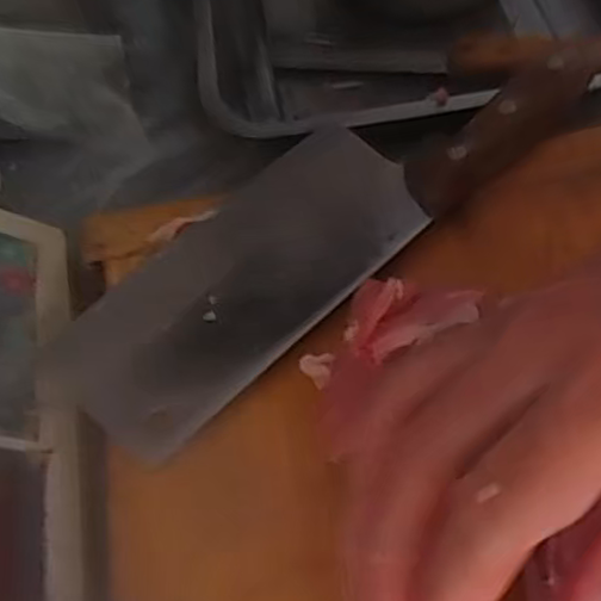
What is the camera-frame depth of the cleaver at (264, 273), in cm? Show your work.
Edges: (95, 422), (389, 158)
Physical size across the line of sight ≈ 19.3 cm
Apparent size = √((389 − 95)² + (422 − 158)²) = 395 px
Focal length ≈ 820 px
Depth = focal length × physical size / apparent size = 820 × 19.3 / 395 = 40.1 cm
